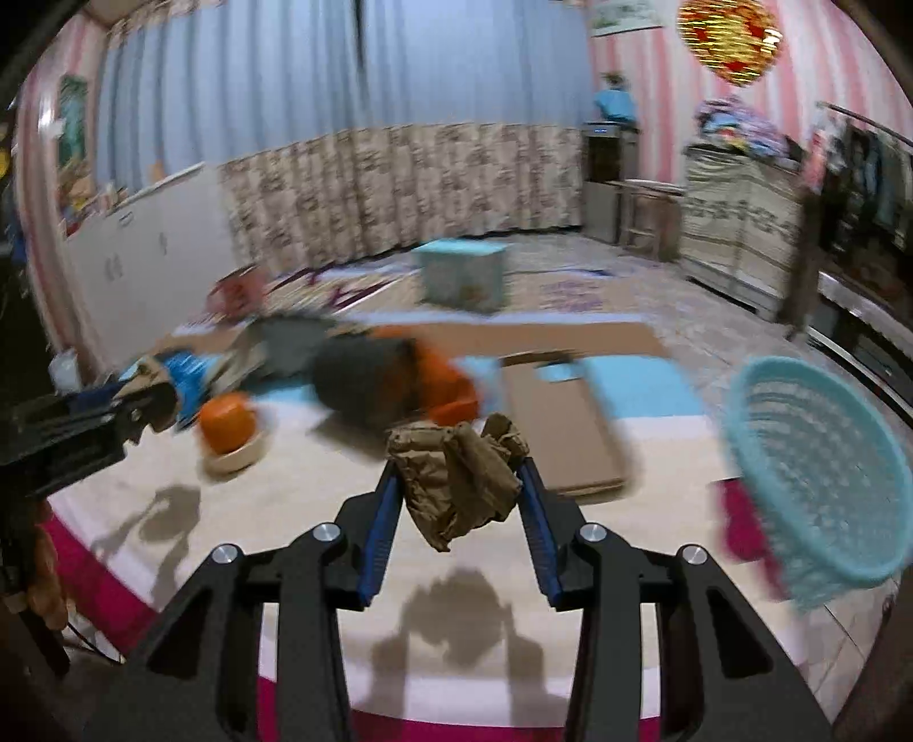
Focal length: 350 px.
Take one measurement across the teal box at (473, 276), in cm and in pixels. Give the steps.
Physical size ~ 10.5 cm
Edge pixels: (420, 274), (504, 278)
Size in the image = sqrt((504 - 420)**2 + (278 - 274)**2) = 84 px
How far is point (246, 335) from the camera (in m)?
0.29
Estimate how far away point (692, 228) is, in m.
1.65
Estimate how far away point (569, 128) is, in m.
2.31
